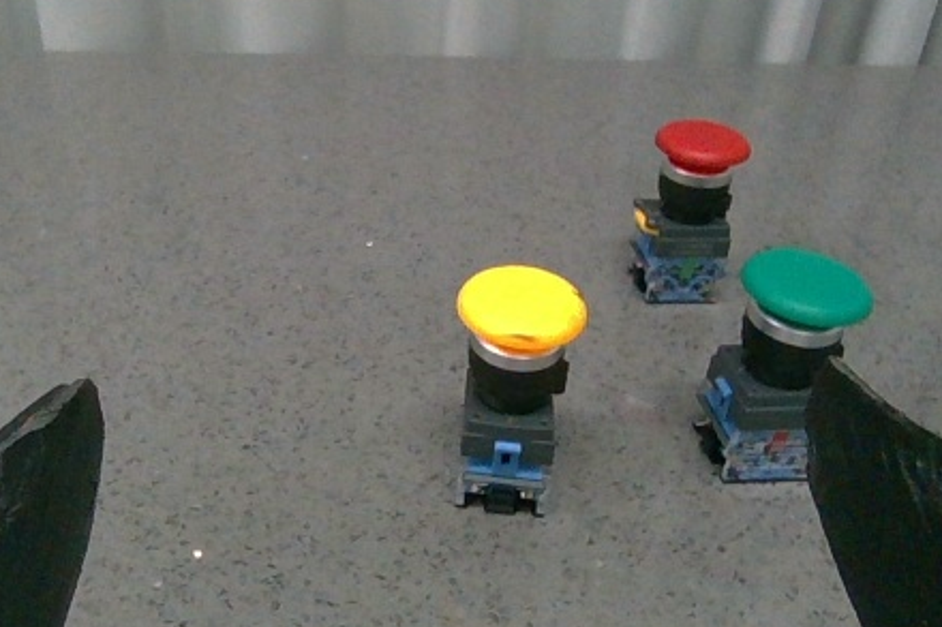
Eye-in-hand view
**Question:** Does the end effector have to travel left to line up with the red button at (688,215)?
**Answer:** No.

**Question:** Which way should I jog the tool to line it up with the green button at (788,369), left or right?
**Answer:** Right.

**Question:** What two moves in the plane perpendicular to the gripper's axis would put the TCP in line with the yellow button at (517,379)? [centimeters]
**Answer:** Right 3.9 cm, down 10.3 cm.

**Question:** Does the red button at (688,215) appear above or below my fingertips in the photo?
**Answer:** Above.

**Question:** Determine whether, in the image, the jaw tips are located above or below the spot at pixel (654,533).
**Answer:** Above.

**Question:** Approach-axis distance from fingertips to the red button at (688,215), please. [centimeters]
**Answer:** Approx. 24.3 cm.

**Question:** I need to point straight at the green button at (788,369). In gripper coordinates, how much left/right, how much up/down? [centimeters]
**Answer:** Right 12.9 cm, down 10.9 cm.

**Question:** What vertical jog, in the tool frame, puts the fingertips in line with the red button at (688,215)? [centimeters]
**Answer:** Down 11.3 cm.

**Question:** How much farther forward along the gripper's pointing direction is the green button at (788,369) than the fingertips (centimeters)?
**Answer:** Approx. 13.6 cm.

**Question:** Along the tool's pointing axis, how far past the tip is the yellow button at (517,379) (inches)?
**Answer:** Approx. 4.9 in.

